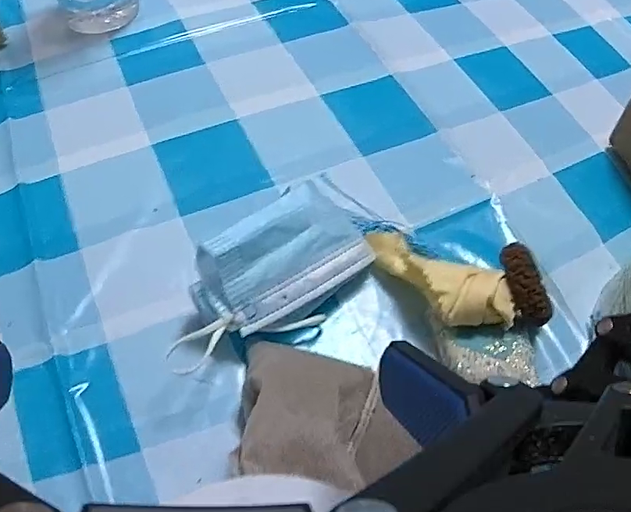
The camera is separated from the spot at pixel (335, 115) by 35.7 cm.
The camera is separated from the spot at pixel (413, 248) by 29.5 cm.
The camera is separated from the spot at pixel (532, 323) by 26.9 cm.
